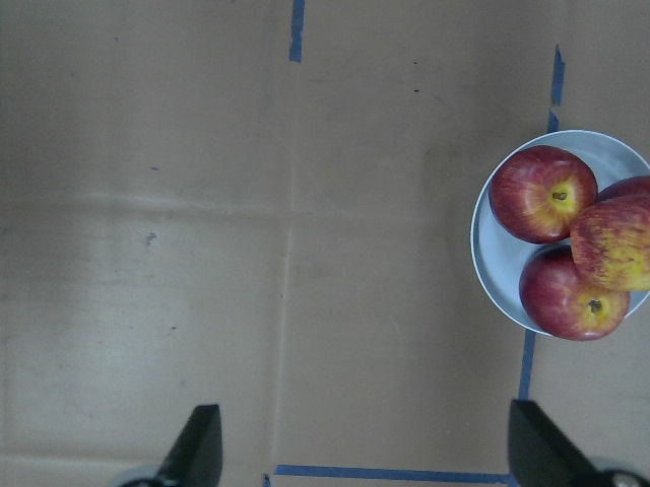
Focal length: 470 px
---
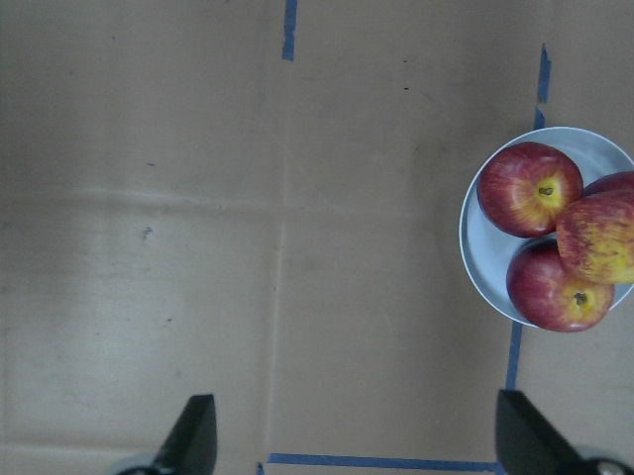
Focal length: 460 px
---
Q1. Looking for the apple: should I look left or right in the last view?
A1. right

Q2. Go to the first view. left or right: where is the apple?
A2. right

